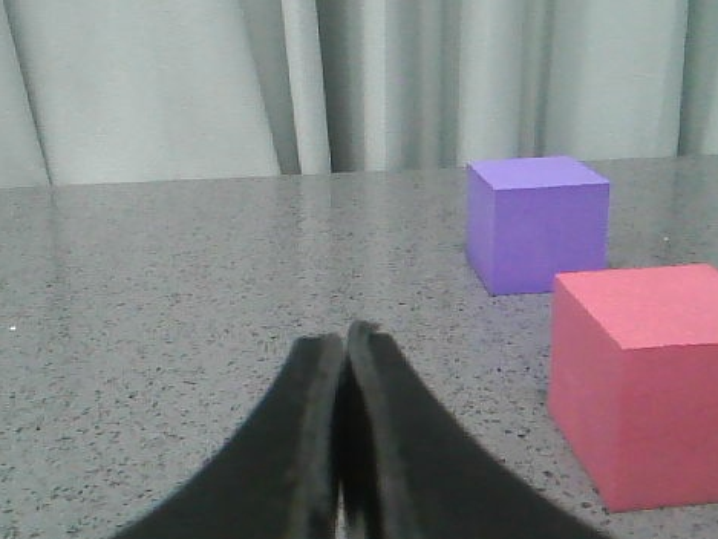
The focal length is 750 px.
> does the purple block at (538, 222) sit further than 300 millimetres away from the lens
Yes
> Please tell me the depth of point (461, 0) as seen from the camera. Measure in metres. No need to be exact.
0.62
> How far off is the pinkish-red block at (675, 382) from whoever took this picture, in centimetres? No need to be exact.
24
